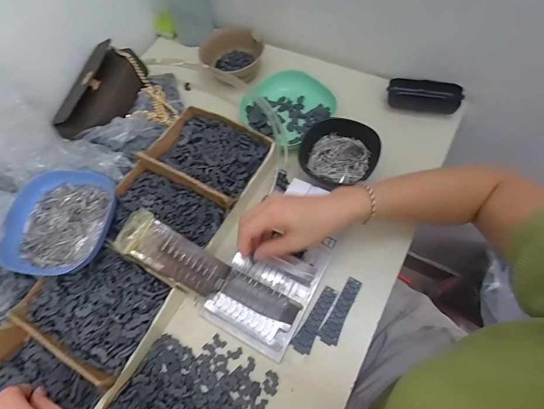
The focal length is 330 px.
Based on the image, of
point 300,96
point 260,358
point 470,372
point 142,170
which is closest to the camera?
point 470,372

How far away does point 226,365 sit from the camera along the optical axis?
0.398 meters

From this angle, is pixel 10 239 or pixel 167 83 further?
pixel 167 83

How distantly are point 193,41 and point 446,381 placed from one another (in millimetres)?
688

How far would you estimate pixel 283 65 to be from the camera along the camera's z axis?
0.573 meters

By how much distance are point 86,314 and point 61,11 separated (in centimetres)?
61.5

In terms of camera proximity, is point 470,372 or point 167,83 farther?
point 167,83

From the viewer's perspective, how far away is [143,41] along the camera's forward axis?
0.686 m

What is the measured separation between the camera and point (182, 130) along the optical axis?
0.535 meters

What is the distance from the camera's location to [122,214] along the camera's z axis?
0.468 m

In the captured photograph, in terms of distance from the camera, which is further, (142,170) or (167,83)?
(167,83)

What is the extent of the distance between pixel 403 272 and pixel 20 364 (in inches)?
41.37

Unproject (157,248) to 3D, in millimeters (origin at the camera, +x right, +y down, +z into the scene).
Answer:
(-138, 52, 399)

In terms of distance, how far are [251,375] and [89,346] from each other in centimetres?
19.0

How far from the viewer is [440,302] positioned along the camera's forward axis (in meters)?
0.840

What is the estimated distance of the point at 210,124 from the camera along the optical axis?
527 millimetres

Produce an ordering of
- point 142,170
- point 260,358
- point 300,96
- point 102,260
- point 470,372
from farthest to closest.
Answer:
point 300,96
point 142,170
point 102,260
point 260,358
point 470,372

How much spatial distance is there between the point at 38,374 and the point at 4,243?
168 mm

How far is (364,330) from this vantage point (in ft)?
1.311

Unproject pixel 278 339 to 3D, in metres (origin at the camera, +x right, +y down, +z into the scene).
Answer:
(0.008, 0.159, 0.391)

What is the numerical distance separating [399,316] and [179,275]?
14.75 inches

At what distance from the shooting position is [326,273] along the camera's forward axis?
0.431 meters

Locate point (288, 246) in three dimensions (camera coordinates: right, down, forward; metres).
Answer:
(0.018, 0.045, 0.359)
